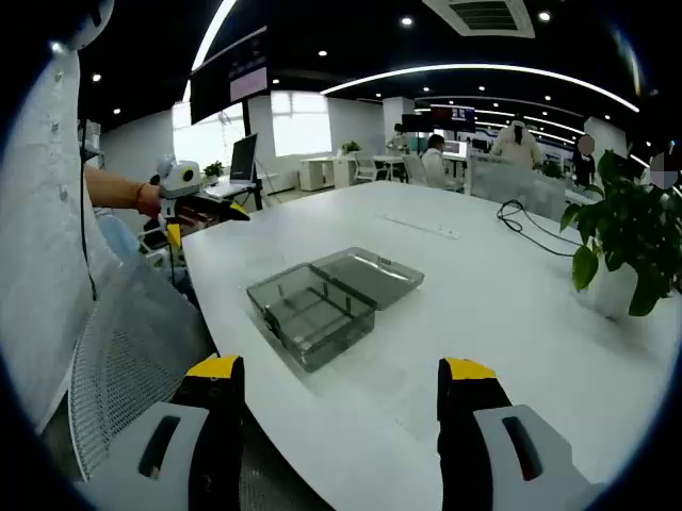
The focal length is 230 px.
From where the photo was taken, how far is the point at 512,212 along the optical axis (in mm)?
754

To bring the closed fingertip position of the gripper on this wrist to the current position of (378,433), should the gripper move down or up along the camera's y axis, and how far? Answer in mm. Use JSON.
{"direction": "down", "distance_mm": 104}

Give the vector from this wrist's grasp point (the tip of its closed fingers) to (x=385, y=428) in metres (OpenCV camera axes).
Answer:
(0.038, 0.102, 0.045)

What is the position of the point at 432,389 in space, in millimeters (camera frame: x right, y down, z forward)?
(99, 142, 203)

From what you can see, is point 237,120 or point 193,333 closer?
point 193,333

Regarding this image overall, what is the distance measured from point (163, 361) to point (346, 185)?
4.132 meters

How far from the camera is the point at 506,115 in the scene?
162.39 inches

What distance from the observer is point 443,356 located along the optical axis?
24.0 centimetres

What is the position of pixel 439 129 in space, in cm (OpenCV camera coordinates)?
(125.0, -167.3, 233.5)

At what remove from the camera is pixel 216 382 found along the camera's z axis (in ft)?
0.225

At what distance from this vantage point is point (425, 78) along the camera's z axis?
3733mm

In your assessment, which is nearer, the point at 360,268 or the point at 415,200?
the point at 360,268

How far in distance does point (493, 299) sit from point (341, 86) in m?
6.114

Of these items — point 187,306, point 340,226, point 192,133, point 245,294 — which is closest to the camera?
point 187,306

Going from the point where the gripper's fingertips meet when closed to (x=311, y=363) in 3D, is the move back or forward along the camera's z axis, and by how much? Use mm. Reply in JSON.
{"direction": "forward", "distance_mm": 104}

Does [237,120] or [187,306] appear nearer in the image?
[187,306]

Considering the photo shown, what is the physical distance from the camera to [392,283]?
0.348 meters

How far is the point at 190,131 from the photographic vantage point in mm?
3396

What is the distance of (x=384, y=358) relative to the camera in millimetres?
251

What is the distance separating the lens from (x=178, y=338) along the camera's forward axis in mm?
244

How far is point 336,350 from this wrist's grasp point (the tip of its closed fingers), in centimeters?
13.3

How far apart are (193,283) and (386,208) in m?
0.669

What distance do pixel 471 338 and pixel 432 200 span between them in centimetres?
76.4

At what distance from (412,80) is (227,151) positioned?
183.47 inches

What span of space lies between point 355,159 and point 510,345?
159.27 inches

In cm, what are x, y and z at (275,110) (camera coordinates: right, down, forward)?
(-159.1, -359.9, 437.2)

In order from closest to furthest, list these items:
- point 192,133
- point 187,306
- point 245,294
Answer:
point 187,306
point 245,294
point 192,133
